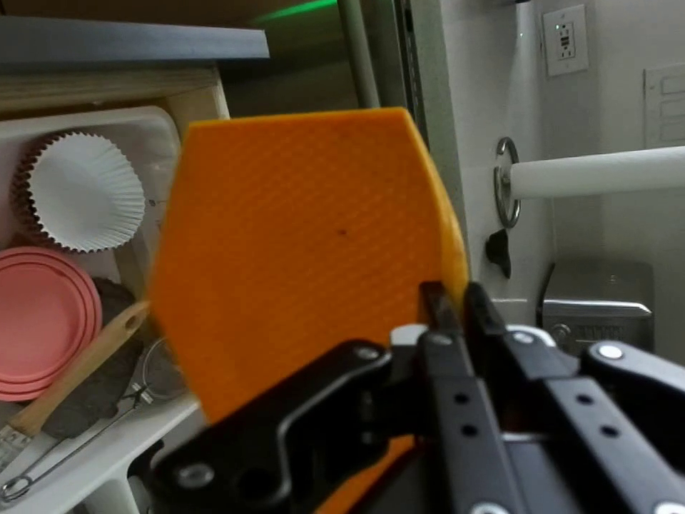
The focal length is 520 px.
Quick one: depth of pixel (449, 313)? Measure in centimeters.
14.2 cm
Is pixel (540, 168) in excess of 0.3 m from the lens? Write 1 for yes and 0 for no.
1
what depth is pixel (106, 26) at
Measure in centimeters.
26.0 cm
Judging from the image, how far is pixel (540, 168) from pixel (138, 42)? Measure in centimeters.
60.3 cm
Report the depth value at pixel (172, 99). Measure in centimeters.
37.3 cm
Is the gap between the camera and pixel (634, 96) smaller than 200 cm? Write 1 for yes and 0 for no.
1
